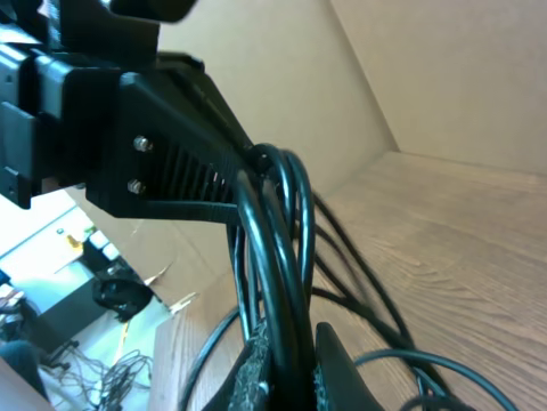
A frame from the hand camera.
pixel (360, 46)/pixel (408, 298) farther from lens: Pixel (360, 46)
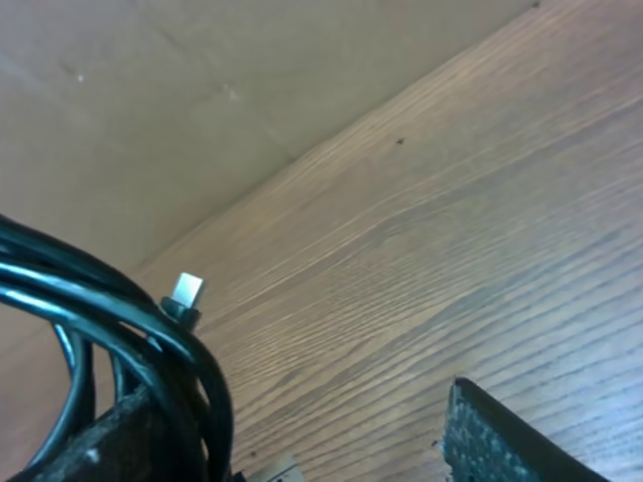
pixel (623, 326)/pixel (115, 122) farther from lens: Pixel (115, 122)
